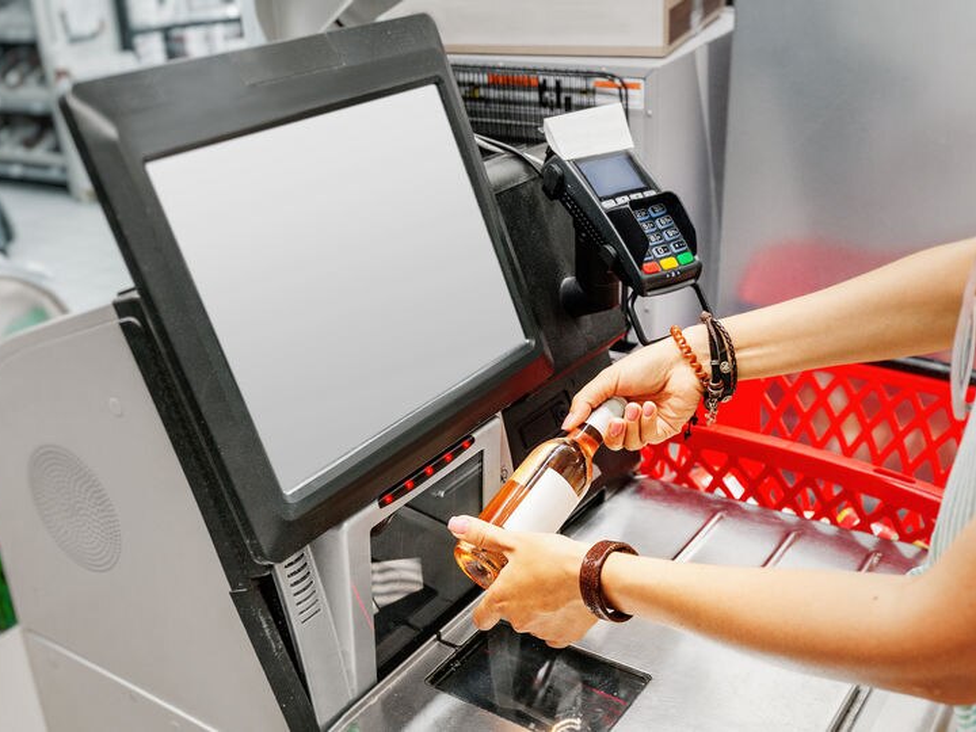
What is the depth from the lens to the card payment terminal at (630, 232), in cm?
122.1
